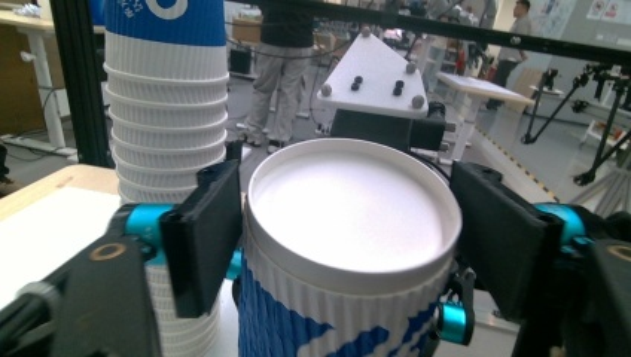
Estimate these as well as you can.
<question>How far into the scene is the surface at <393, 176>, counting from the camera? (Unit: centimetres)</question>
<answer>10.3 centimetres</answer>
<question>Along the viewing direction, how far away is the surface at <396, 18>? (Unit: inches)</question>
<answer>35.4 inches</answer>
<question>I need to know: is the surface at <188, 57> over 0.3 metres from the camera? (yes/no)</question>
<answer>No</answer>
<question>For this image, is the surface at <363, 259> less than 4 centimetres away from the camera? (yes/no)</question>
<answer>No</answer>
